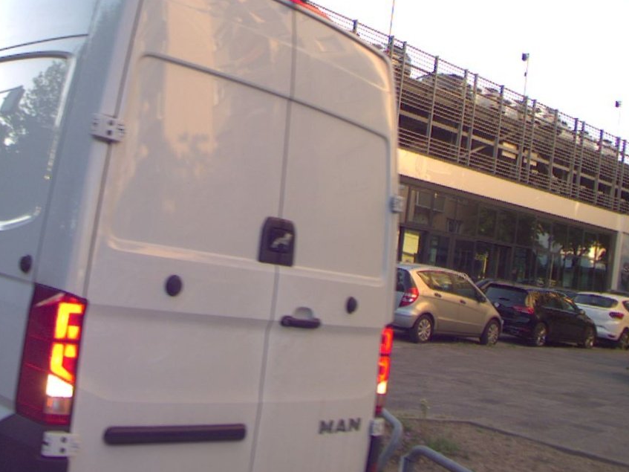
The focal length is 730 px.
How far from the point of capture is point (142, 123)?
252cm

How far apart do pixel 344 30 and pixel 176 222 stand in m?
1.26

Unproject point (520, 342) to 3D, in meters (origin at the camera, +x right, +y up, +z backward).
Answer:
(5.09, -2.58, -19.86)

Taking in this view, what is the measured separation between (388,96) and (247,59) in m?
0.95

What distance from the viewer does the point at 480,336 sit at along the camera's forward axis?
57.5 ft

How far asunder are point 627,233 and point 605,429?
132 ft

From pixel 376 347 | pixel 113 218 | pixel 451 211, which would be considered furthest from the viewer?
pixel 451 211

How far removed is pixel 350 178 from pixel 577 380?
9.69 metres

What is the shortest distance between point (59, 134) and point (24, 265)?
1.52 ft

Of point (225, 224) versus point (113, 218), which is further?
point (225, 224)

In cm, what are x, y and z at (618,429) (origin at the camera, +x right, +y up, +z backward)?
(308, -192, -828)

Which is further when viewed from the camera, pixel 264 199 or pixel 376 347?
pixel 376 347

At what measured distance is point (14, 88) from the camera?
2.81 m

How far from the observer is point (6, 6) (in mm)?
3029

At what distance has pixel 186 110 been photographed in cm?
263

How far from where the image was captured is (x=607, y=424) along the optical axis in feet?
27.7

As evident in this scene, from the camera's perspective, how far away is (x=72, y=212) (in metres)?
2.35

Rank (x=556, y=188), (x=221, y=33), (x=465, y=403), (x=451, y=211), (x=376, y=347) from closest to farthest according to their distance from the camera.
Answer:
(x=221, y=33) < (x=376, y=347) < (x=465, y=403) < (x=556, y=188) < (x=451, y=211)

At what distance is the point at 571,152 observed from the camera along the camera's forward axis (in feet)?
135

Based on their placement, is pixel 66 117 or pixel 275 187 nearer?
pixel 66 117

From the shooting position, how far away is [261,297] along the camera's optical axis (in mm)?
2890

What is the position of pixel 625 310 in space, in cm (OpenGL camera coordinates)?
(864, -201, -2271)

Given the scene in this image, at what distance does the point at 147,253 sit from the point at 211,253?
273mm
